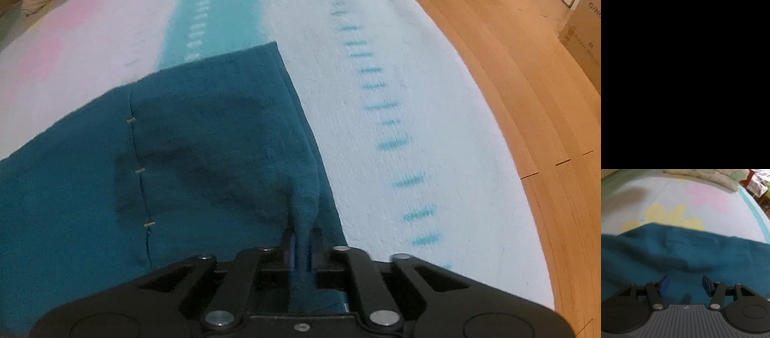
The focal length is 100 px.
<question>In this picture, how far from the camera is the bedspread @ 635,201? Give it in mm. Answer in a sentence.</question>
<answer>The bedspread @ 635,201 sits about 293 millimetres away.</answer>
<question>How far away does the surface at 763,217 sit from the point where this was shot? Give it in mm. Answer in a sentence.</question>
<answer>It's about 484 millimetres away.</answer>
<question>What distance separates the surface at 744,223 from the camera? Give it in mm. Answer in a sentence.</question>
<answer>It's about 356 millimetres away.</answer>
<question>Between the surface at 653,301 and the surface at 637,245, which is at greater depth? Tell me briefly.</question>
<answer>The surface at 637,245, by depth.</answer>
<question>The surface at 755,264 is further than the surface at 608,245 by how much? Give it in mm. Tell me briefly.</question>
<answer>Approximately 70 millimetres.</answer>
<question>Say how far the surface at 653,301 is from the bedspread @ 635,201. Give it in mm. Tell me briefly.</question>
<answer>Somewhere around 367 millimetres.</answer>
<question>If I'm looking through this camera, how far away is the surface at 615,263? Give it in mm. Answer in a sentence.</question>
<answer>It's about 166 millimetres away.</answer>
